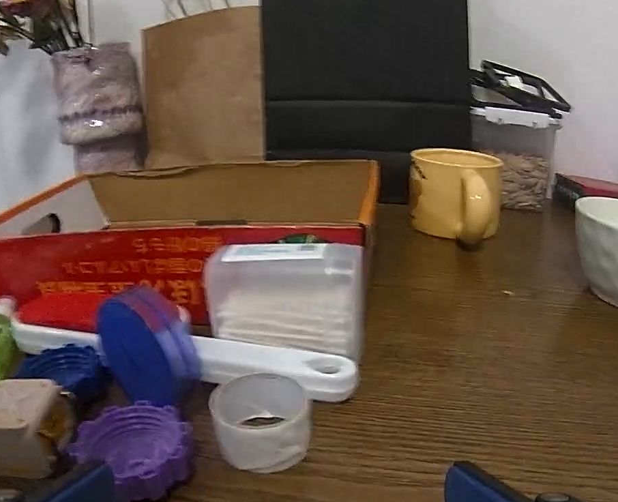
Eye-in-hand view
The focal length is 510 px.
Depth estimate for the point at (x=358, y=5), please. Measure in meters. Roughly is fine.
~0.55 m.

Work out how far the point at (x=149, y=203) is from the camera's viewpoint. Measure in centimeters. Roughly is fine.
~55 cm.

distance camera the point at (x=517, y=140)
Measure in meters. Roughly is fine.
~0.57 m.

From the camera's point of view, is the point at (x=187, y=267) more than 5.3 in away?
Yes.

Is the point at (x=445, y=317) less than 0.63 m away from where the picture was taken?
Yes.

